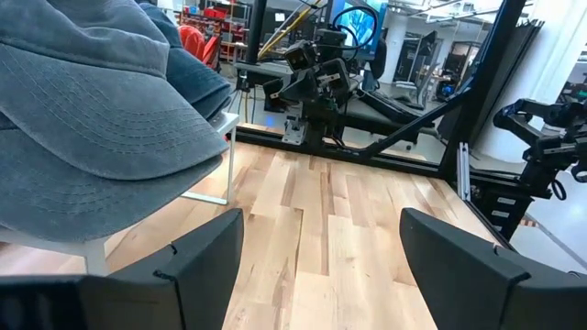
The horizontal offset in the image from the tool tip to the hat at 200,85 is 11.5 cm left.
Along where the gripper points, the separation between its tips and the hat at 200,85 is 23.5 cm.
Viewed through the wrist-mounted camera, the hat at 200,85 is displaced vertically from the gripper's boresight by 3.0 cm up.
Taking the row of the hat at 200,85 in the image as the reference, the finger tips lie below it.
